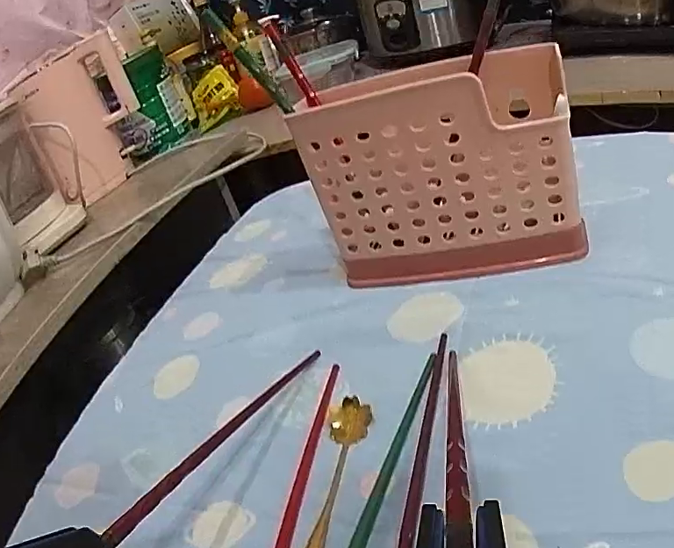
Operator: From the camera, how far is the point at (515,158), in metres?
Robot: around 0.332 metres
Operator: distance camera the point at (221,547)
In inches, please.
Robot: around 10.3 inches
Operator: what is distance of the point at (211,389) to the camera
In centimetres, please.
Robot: around 38.6 centimetres
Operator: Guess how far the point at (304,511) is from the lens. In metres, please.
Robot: around 0.263 metres
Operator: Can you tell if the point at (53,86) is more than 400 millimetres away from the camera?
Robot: yep
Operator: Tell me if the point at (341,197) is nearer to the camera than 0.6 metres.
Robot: yep
